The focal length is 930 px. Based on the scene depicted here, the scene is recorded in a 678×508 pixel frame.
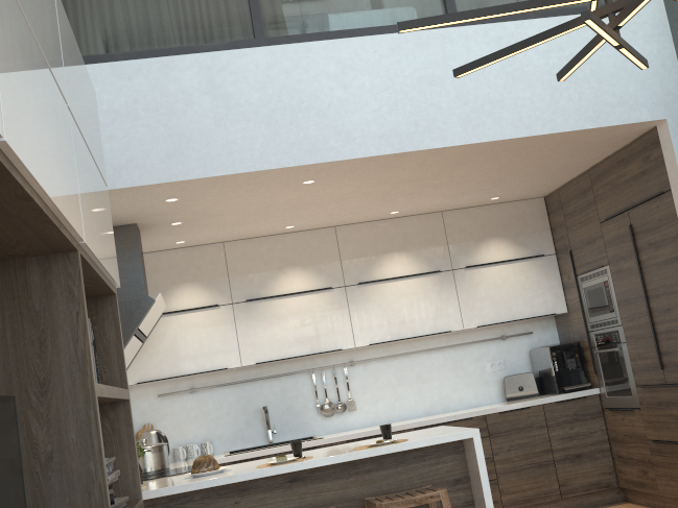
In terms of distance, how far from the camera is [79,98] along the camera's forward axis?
296cm

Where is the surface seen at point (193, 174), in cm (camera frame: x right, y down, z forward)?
(-77, -42, 495)

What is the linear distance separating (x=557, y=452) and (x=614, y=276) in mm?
1407

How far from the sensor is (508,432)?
22.3ft

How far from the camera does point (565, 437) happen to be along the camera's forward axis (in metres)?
6.84

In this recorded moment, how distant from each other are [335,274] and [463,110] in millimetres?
2233

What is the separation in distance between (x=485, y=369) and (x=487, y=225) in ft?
3.82

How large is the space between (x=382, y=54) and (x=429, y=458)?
227 centimetres

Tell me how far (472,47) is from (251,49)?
1270 mm

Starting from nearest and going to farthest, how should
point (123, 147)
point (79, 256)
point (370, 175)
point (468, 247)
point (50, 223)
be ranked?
1. point (50, 223)
2. point (79, 256)
3. point (123, 147)
4. point (370, 175)
5. point (468, 247)

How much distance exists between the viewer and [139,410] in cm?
705

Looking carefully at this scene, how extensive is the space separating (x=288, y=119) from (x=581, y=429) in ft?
11.2

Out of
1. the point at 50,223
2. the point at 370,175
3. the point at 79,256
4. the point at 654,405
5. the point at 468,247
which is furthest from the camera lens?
the point at 468,247

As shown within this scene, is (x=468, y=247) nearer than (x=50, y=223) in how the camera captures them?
No

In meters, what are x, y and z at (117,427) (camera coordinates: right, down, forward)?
(-0.81, 0.63, 3.42)

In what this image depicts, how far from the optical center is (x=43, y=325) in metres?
2.48

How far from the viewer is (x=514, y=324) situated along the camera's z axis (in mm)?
7538

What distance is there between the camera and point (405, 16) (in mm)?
5314

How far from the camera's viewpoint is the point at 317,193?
19.2ft

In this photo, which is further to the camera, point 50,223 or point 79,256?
point 79,256

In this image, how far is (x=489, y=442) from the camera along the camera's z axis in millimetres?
6763

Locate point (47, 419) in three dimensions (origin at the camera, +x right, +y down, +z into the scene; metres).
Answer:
(-0.75, 0.43, 2.44)

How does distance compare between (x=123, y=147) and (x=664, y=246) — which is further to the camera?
(x=664, y=246)
